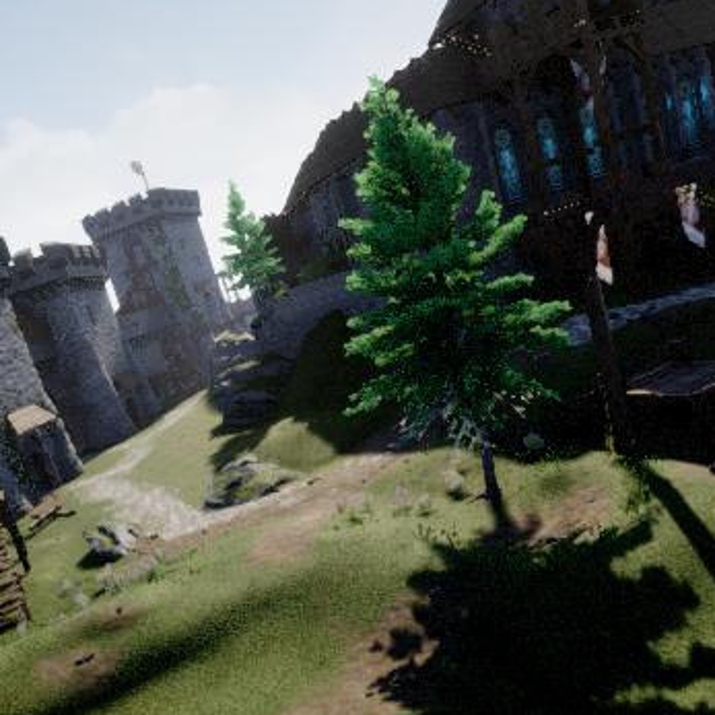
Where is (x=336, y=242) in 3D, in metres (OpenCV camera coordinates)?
(-1.74, -7.52, 46.16)

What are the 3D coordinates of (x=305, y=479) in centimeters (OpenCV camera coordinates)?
(-234, 534, 2800)

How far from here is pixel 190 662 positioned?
14.6 meters

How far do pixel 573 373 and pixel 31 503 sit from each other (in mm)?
31786

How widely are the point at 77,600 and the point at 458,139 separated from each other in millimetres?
27954

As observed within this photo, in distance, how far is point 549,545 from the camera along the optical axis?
49.3 feet

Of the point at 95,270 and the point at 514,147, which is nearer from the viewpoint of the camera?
the point at 514,147

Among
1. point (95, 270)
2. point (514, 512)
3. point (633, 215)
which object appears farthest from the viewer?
point (95, 270)

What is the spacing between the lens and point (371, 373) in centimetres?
3472

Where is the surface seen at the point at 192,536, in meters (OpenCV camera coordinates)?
(-6.48, 7.03, 24.41)

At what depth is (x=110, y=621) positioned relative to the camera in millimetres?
15780

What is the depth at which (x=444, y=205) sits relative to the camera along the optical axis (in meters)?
16.8

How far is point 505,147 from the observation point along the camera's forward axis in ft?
121

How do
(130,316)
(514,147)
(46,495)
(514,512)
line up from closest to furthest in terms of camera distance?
(514,512) → (514,147) → (46,495) → (130,316)

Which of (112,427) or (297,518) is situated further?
(112,427)

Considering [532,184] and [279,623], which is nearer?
[279,623]

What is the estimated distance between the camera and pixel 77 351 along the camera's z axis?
54.0 metres

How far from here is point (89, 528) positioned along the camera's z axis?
1151 inches

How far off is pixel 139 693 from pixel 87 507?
22143mm

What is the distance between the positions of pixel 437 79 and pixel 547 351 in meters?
15.9

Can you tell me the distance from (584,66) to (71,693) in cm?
2972

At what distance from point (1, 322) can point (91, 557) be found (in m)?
23.2

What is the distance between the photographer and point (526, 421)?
74.4ft
